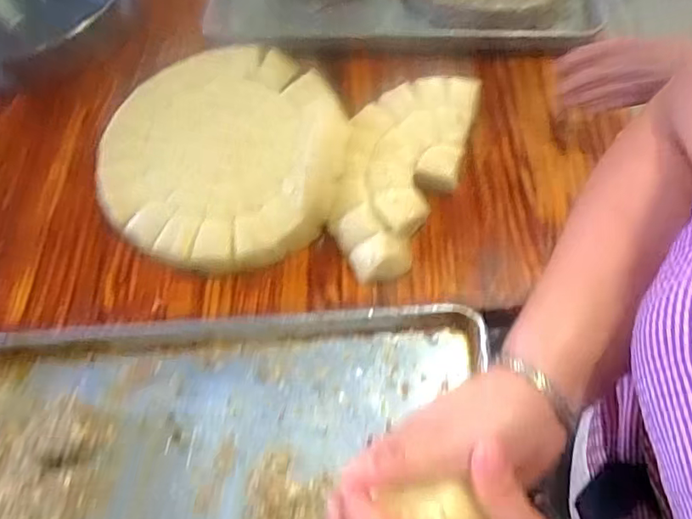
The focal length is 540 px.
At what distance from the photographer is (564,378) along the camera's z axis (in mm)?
311

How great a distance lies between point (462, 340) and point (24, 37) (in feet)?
2.997

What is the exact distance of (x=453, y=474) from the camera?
301mm

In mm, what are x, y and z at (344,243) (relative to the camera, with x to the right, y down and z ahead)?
(3, -22, 669)

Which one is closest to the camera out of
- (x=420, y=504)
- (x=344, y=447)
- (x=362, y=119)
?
(x=420, y=504)

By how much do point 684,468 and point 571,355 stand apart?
0.092 metres

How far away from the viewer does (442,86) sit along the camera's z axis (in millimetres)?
720

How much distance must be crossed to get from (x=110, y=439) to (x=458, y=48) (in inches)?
26.50

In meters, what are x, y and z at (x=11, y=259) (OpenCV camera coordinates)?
(-0.409, -0.005, 0.744)

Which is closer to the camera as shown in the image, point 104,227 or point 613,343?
point 613,343

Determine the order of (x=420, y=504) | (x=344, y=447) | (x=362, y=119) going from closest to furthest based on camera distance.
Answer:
(x=420, y=504)
(x=344, y=447)
(x=362, y=119)

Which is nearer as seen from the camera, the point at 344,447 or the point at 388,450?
the point at 388,450

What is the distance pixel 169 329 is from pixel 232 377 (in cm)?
9.3

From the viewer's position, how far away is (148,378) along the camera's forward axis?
685 millimetres

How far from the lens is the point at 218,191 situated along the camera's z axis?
27.98 inches

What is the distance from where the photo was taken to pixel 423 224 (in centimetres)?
66.1

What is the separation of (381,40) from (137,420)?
585 millimetres

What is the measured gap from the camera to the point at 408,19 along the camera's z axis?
32.64 inches

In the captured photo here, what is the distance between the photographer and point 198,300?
69.9cm

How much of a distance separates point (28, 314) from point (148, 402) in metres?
0.175

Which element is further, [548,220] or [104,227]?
[104,227]

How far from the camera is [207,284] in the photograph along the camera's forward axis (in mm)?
701

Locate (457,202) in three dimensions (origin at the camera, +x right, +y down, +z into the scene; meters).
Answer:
(0.148, -0.076, 0.685)
